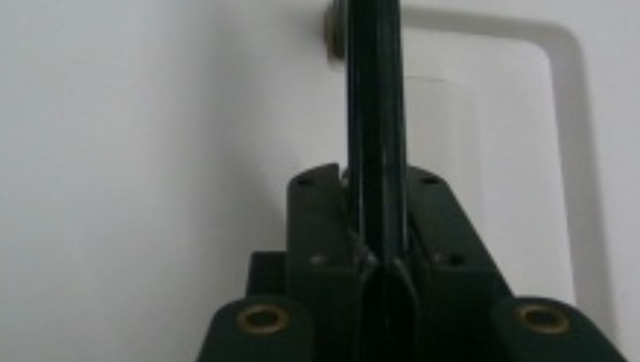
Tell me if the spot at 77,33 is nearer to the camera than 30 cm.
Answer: yes
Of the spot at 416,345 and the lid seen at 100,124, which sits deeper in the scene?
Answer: lid seen at 100,124
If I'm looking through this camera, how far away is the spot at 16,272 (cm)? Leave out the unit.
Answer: 13.5
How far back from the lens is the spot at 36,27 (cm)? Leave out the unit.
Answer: 16.2
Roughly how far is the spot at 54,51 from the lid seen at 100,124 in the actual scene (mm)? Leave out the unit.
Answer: 23
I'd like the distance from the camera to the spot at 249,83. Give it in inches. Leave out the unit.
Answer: 6.8
